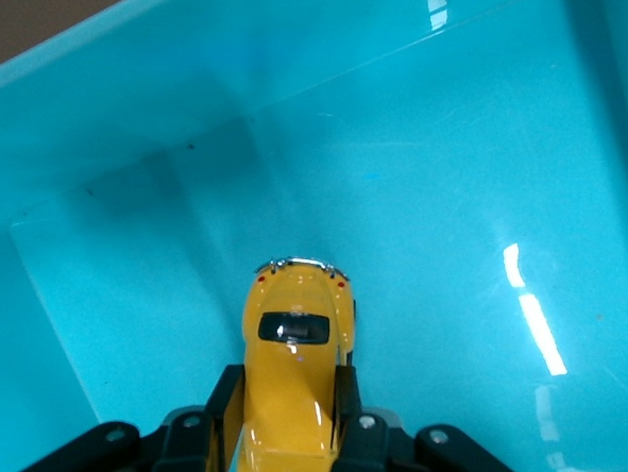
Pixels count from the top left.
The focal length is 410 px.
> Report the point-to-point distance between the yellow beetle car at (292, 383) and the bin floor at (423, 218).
92 millimeters
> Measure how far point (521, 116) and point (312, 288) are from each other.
114 millimeters
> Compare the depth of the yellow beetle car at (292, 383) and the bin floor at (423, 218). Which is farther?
The bin floor
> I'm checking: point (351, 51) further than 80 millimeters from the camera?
Yes
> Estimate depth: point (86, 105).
141 millimeters
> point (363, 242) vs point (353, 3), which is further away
Point (363, 242)
